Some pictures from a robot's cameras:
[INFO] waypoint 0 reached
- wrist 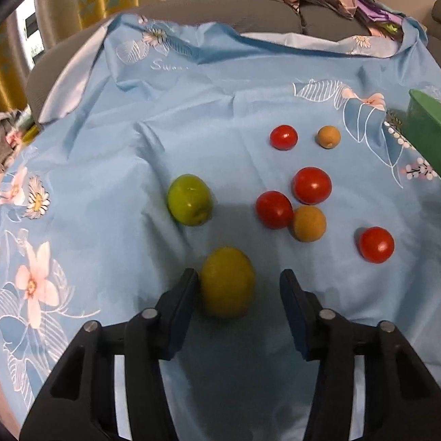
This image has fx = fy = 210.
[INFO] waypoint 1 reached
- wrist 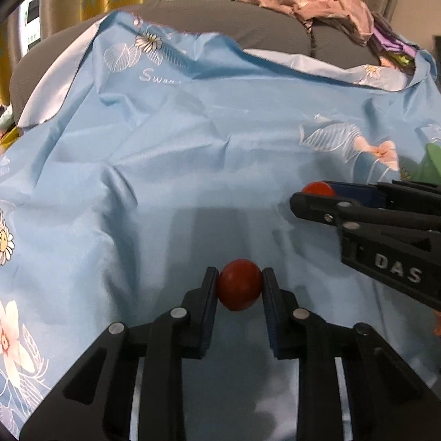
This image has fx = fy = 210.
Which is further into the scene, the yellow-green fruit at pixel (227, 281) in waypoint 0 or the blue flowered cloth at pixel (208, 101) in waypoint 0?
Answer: the blue flowered cloth
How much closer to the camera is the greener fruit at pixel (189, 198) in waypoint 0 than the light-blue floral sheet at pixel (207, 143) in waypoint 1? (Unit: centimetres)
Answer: 3.7 cm
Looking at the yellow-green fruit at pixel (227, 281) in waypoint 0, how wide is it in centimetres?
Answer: 3.1 cm
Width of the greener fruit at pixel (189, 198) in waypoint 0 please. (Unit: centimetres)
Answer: 3.4 cm
